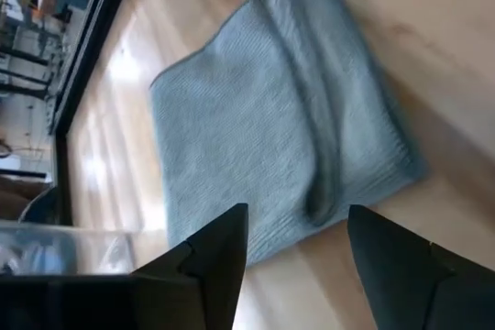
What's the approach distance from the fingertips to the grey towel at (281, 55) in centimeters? Approximately 8.1 centimetres.
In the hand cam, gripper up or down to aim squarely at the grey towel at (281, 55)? Camera frame says up.
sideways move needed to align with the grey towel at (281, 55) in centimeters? 0.8 centimetres to the left, more or less.
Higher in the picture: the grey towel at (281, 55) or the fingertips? In the picture, the grey towel at (281, 55) appears higher than the fingertips.
